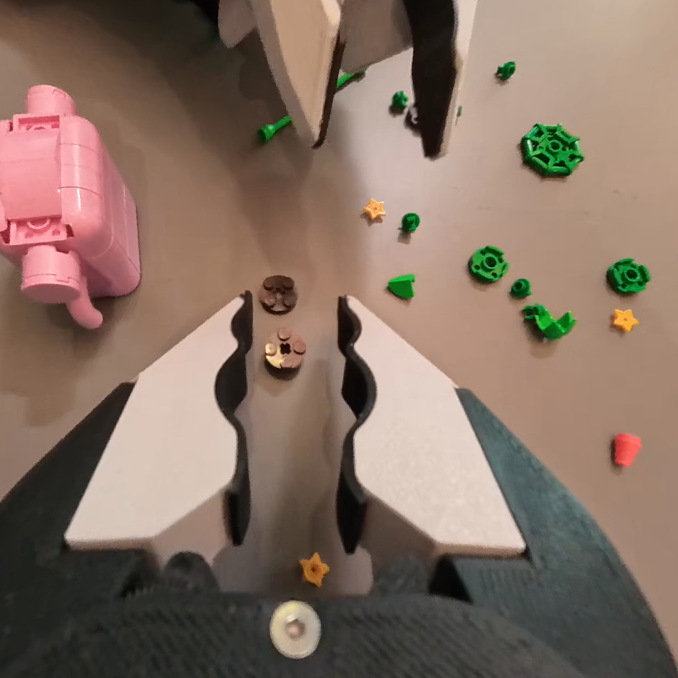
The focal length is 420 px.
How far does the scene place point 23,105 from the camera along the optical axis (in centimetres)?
18.0

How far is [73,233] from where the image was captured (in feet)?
0.39

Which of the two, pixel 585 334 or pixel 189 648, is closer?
pixel 189 648

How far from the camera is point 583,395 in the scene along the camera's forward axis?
183 mm

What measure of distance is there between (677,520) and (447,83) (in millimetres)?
178

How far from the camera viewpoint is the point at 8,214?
0.12 metres

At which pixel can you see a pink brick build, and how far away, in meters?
[55,204], 0.120 meters

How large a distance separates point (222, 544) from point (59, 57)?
0.776 ft

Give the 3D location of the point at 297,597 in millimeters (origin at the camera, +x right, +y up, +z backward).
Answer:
(-15, -89, -144)

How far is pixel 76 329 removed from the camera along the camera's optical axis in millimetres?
156

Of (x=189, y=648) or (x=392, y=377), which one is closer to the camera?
(x=189, y=648)

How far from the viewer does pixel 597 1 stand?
25.4cm

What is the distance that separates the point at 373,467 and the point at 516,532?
0.92 inches

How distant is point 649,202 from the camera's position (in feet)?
0.71

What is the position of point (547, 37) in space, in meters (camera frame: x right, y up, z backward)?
(0.110, 0.163, -0.240)

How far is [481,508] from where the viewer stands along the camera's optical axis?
71mm

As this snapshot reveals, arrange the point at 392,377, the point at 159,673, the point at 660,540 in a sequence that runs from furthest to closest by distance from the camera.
the point at 660,540, the point at 392,377, the point at 159,673

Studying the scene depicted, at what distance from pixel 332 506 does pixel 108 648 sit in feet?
0.38
